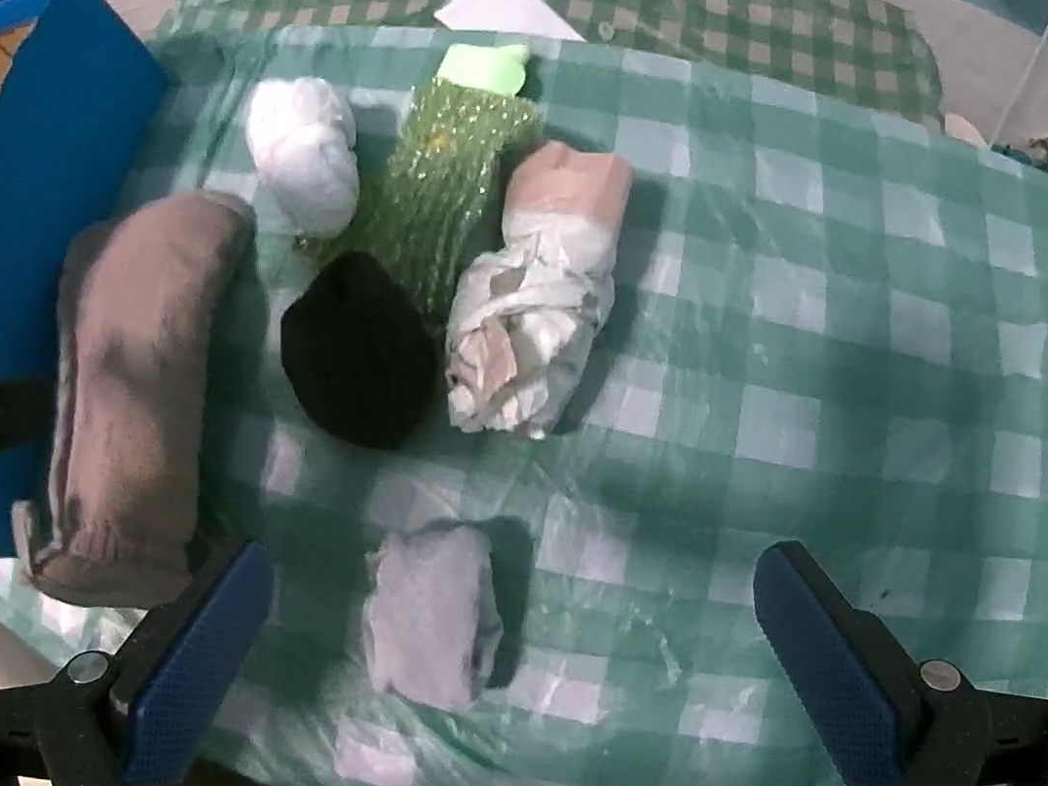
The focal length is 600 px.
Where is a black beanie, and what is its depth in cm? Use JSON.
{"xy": [360, 367], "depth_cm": 21.4}
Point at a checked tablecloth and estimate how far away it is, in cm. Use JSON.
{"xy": [877, 353], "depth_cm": 23.2}
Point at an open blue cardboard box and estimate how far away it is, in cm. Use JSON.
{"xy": [39, 70], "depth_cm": 20.1}
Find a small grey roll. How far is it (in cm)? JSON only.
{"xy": [433, 616], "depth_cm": 19.3}
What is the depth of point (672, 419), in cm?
23.5
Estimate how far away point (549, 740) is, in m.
0.21
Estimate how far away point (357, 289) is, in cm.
21.2
